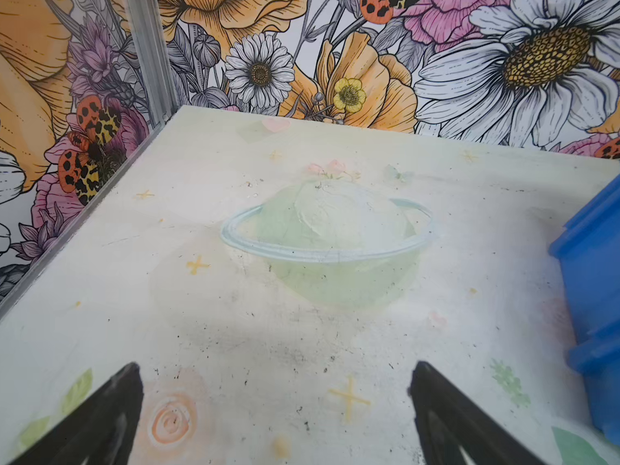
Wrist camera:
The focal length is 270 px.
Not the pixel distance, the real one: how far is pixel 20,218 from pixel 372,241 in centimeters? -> About 40.2 centimeters
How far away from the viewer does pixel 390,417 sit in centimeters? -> About 21.6 centimeters
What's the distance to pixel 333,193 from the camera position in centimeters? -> About 37.7 centimeters
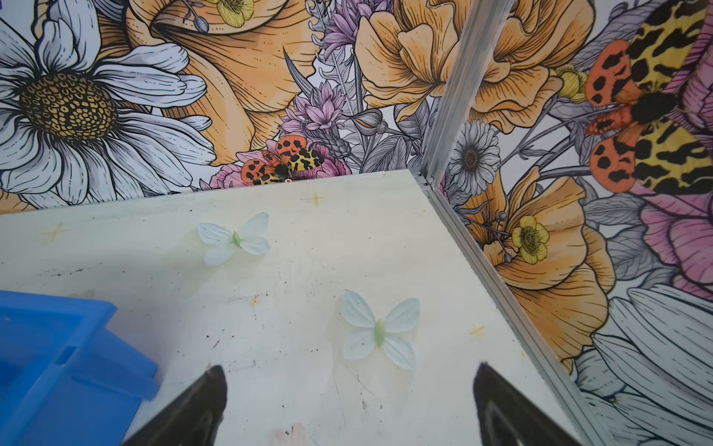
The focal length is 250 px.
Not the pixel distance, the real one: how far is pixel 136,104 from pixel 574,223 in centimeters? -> About 59.2 centimeters
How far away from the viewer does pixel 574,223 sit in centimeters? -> About 29.8 centimeters
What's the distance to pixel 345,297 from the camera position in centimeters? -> About 33.1 centimeters
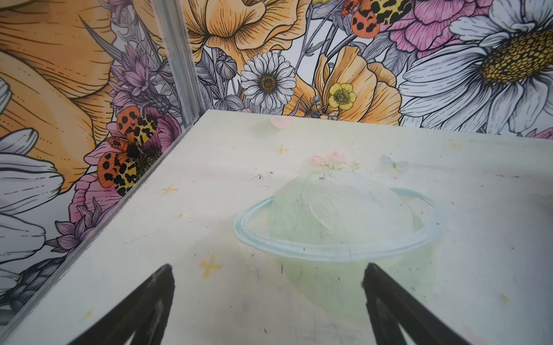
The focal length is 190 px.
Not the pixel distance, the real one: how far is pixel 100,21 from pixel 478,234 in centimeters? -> About 56.6 centimeters
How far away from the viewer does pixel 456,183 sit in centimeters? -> About 28.7 centimeters
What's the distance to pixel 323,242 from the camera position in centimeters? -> About 22.4 centimeters
